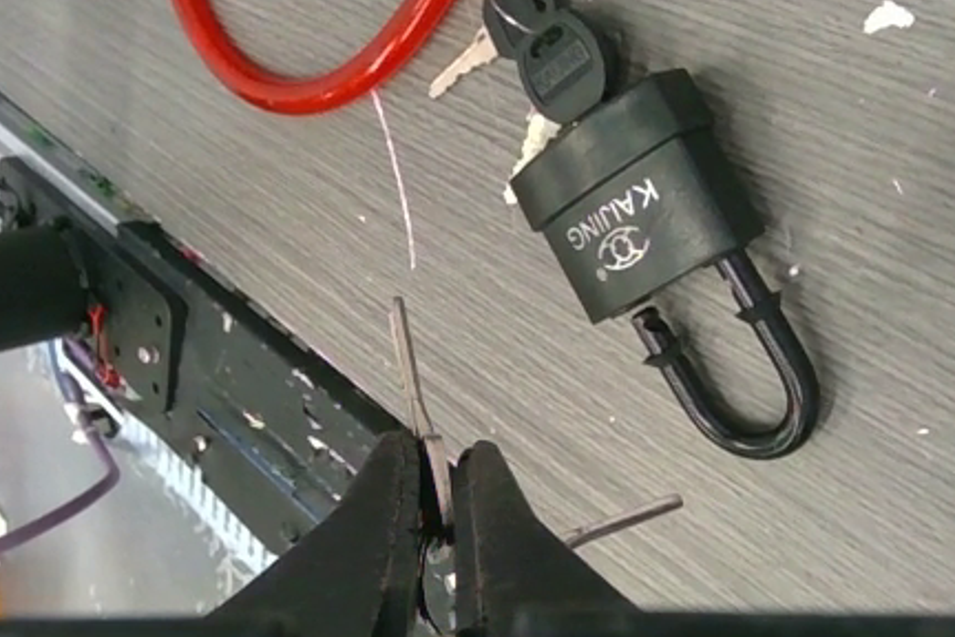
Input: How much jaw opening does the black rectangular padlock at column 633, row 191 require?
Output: approx. 52 mm
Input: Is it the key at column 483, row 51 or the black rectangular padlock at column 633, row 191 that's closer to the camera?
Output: the black rectangular padlock
